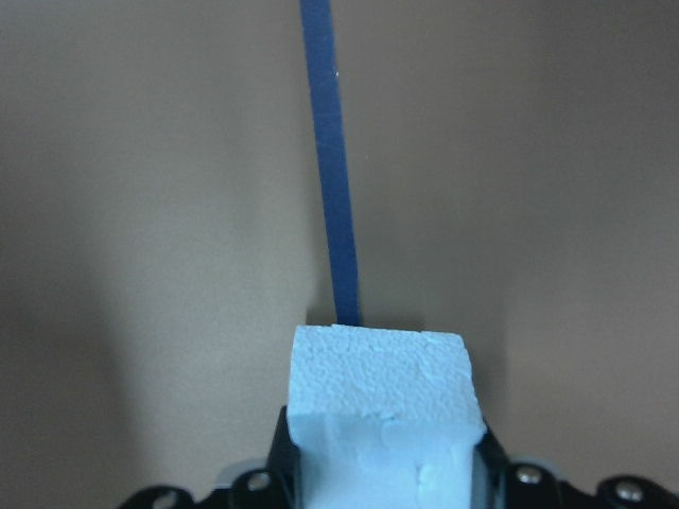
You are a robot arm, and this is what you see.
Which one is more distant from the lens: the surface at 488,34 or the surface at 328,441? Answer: The surface at 488,34, I'd say.
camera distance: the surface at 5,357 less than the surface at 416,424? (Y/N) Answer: N
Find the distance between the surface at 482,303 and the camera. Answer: Maybe 18.6 cm.
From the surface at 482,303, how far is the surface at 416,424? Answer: My estimate is 6.8 cm.
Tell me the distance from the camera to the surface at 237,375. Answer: That's 19.4 cm.
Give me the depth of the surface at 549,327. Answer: Estimated at 18.8 cm.
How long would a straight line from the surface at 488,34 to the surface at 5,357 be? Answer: Estimated: 21.5 cm.
